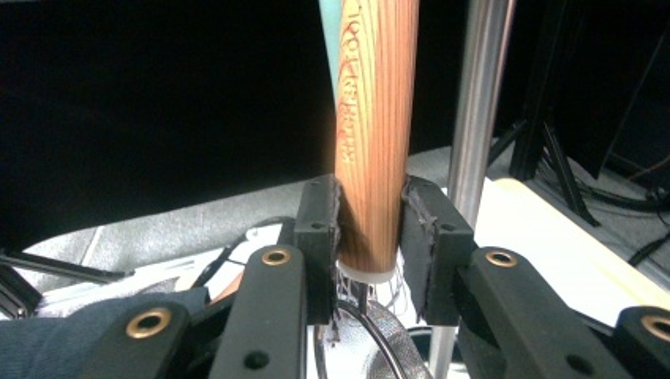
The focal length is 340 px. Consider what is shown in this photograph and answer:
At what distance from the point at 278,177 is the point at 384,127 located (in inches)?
52.21

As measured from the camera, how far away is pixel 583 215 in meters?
1.314

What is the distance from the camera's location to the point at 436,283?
78mm

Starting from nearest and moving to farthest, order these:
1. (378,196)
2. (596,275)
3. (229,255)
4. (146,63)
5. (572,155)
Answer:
(378,196), (229,255), (596,275), (146,63), (572,155)

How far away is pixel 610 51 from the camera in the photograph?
1091mm

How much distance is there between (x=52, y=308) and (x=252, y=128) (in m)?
1.005

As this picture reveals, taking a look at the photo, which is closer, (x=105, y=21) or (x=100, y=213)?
(x=105, y=21)

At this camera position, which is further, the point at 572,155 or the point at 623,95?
the point at 572,155

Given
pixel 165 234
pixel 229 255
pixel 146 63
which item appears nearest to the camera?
pixel 229 255

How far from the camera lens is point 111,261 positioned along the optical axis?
1436mm

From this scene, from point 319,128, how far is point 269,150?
0.691ft

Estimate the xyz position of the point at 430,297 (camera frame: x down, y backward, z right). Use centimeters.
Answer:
(2.5, -8.0, 2.2)

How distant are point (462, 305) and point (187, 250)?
151.7 cm

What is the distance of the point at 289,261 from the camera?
0.071 metres

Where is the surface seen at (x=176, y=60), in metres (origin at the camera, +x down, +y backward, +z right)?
(-0.391, -1.042, -0.482)

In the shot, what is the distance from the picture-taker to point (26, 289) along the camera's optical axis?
1.205 m

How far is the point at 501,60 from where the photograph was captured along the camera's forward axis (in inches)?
5.45

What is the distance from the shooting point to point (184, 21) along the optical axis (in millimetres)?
985

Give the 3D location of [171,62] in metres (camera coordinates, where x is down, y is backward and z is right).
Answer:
(-0.386, -1.043, -0.497)

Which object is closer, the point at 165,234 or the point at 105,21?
the point at 105,21

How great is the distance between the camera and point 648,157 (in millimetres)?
1253

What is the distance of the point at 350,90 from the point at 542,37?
1430 millimetres

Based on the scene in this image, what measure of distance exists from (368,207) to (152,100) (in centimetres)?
119.4
